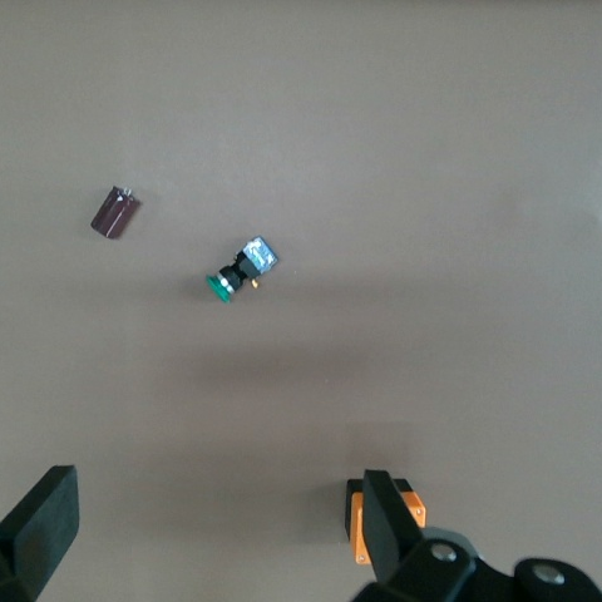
* **the dark purple block forward separation from fingertips along the gripper's pointing direction:** 37.3 cm
* **the dark purple block alignment move from the gripper axis:** left: 13.1 cm; up: 12.1 cm
